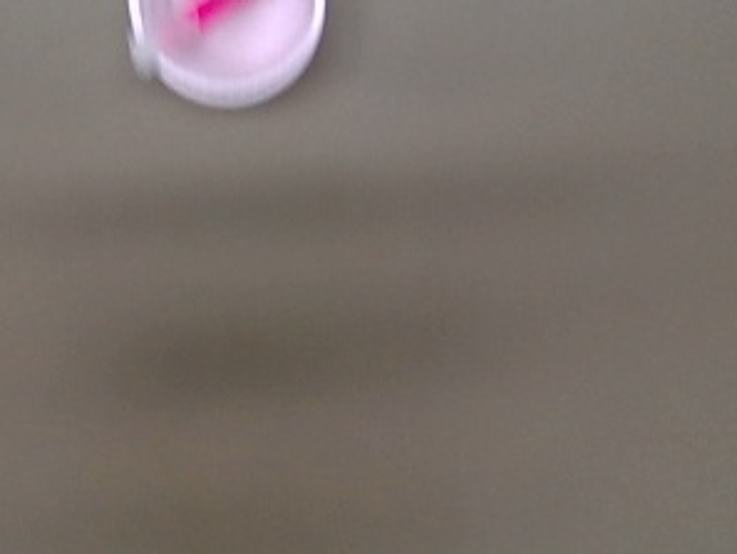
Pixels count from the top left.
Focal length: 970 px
Of point <425, 508> and point <522, 63>, the shallower in depth is point <522, 63>.
The real-world distance between point <147, 513> and point <683, 438> is approximately 33.9cm.
Measured point to point, point <363, 314> and point <269, 155> are 11.1cm apart.
Point <370, 344> lies at roughly 58.6cm from the camera.
The distance from the camera to point <269, 155> is 54.5cm.
The vector from point <370, 344> to point <425, 508> has a length of 11.8cm.
